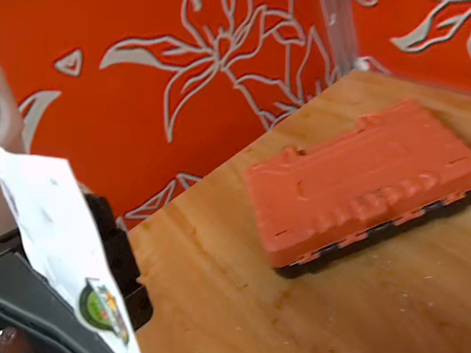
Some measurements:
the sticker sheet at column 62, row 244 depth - 147 mm.
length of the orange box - 263 mm.
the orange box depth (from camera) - 533 mm.
